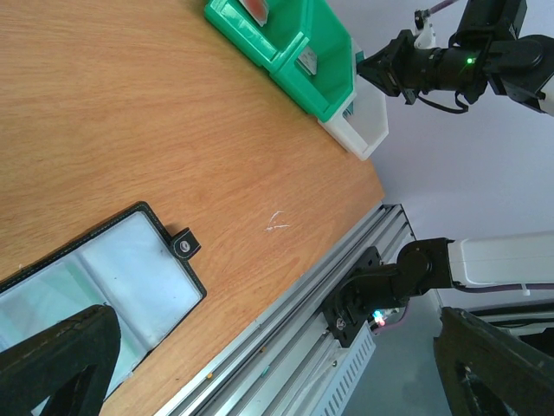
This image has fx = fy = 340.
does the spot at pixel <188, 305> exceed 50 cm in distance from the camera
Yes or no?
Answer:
No
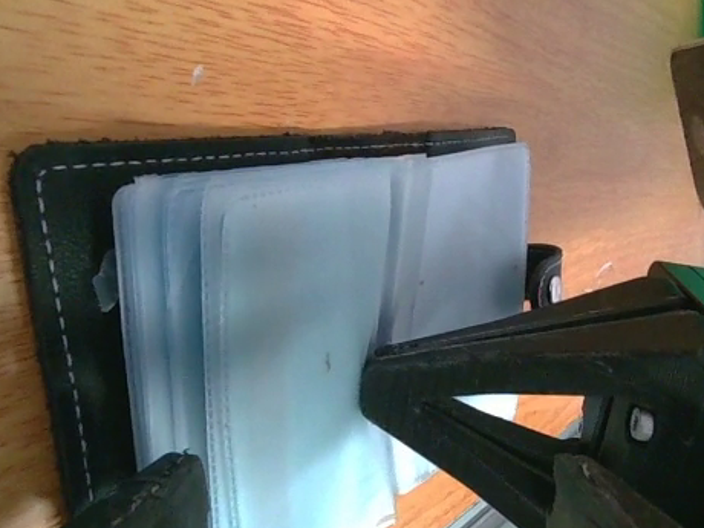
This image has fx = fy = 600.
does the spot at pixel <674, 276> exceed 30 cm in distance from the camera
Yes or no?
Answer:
No
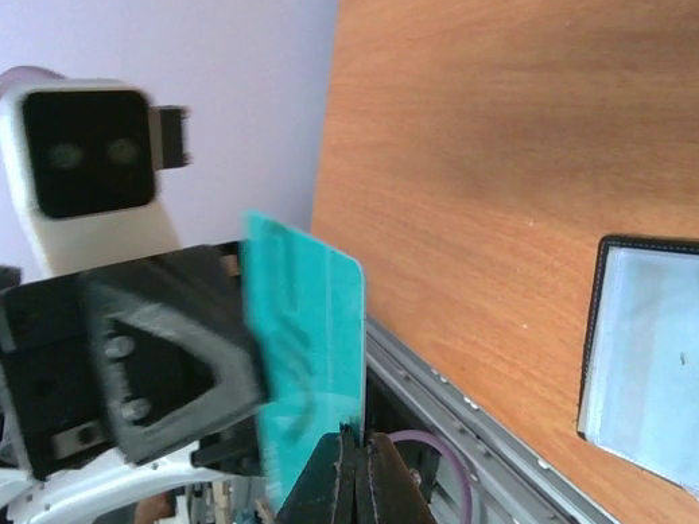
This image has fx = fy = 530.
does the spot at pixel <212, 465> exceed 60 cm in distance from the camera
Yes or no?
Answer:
No
